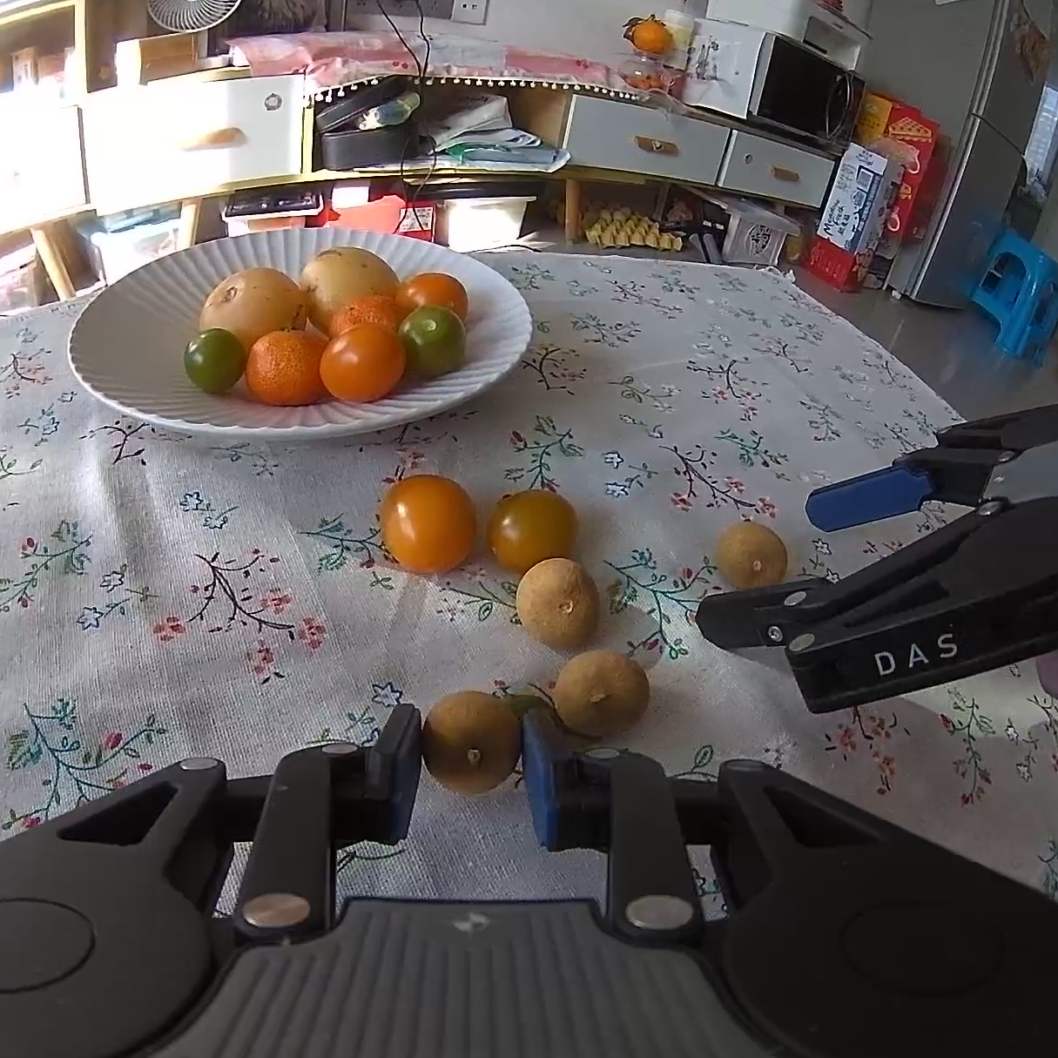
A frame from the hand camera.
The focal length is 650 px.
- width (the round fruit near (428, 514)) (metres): 0.03
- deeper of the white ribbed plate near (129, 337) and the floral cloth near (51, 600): white ribbed plate
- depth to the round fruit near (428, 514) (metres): 0.20
